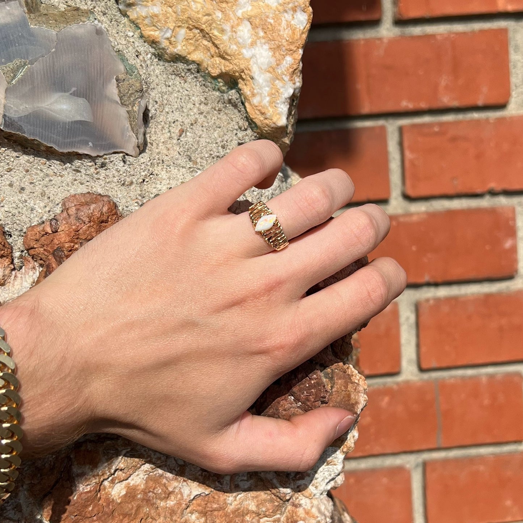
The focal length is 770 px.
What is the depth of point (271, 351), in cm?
38.7
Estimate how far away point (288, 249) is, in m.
0.384
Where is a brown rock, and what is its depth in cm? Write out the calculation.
Location: (70, 229)
Edges: (30, 255), (111, 199)
Apparent span = sqrt((111 - 30)^2 + (255 - 199)^2) = 98 px
Real span ≈ 5.1 cm
Depth = focal length * real span / apparent span = 770 * 5.1 / 98 = 40.1 cm
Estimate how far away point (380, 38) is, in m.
0.553
